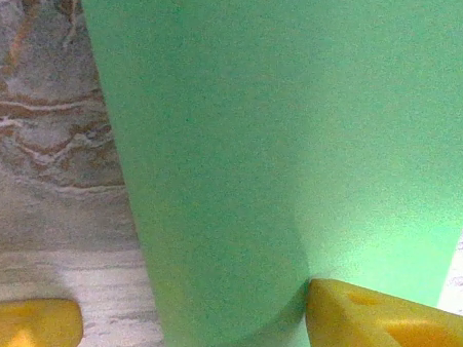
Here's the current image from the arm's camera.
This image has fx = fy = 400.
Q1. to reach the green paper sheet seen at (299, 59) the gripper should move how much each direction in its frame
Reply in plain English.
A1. 2.0 cm to the right, 5.6 cm up and 0.3 cm forward in the hand's frame.

